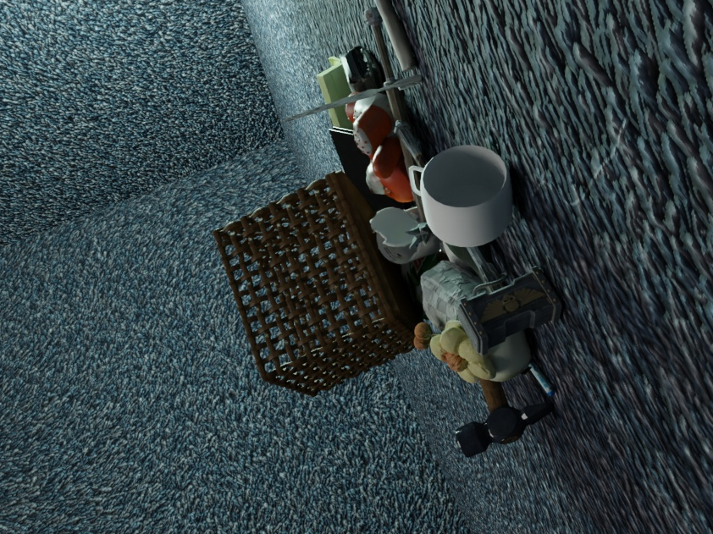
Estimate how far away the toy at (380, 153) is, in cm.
113.1
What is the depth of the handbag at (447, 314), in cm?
100.9
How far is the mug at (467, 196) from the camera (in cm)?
81.3
